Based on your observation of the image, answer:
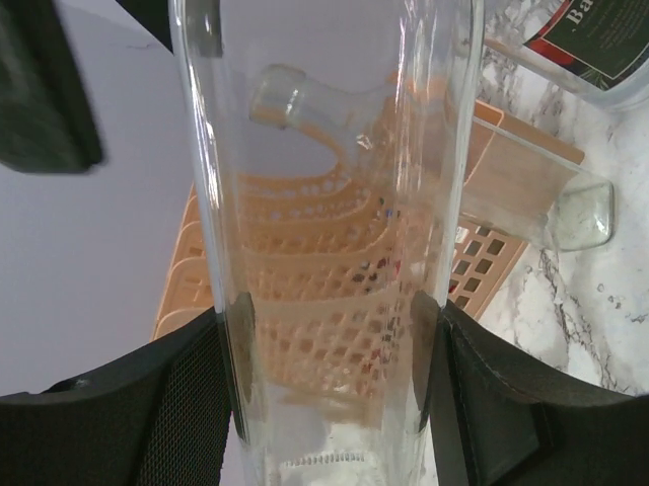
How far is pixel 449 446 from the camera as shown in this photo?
96 millimetres

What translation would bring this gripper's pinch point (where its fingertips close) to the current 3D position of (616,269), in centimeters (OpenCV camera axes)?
(20.2, -0.2, 14.4)

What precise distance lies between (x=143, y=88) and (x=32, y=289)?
33.8 centimetres

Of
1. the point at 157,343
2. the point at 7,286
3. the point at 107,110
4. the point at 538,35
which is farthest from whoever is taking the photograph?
the point at 107,110

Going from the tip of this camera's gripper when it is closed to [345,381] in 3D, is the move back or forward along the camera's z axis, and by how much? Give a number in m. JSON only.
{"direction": "back", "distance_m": 0.043}

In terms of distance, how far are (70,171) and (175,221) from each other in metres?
0.64

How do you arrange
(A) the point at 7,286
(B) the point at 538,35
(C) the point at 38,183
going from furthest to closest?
(C) the point at 38,183
(A) the point at 7,286
(B) the point at 538,35

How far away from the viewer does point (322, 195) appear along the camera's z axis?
0.09 metres

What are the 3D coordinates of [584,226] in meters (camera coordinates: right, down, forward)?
(0.200, -0.013, 0.323)

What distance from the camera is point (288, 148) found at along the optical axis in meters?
0.08

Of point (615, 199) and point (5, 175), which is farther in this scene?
point (5, 175)

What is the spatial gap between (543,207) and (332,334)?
321 mm

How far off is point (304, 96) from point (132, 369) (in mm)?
60

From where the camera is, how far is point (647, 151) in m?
0.29

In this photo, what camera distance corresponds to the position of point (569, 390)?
0.215 ft

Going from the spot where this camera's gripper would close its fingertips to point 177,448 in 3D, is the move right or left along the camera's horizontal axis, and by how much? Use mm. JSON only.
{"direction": "left", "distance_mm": 31}

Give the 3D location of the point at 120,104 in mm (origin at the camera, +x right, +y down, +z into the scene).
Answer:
(-308, -210, 688)

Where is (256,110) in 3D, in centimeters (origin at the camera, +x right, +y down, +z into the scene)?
(-1.2, -2.3, 7.7)

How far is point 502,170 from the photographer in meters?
0.34

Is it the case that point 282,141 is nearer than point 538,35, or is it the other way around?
point 282,141

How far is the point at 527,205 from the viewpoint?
1.167ft

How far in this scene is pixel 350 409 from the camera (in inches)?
4.34

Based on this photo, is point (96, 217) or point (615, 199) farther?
point (96, 217)

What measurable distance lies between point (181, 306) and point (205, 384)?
371 mm

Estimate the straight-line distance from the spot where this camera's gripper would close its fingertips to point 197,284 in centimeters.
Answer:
32.0

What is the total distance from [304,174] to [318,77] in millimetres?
18

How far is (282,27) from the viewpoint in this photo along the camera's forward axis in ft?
0.23
